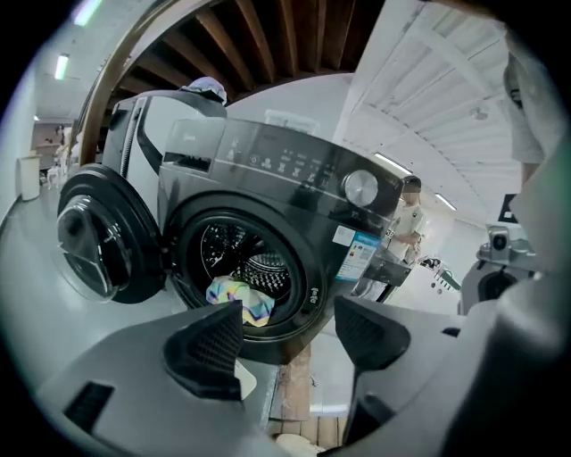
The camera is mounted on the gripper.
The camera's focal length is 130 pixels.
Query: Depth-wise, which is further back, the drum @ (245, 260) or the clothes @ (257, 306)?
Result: drum
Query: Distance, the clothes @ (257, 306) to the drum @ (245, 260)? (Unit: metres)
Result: 0.439
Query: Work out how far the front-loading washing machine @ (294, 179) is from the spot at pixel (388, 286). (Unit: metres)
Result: 0.989
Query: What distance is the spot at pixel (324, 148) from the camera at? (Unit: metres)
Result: 0.214
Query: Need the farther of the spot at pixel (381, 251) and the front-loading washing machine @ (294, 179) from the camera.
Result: spot at pixel (381, 251)
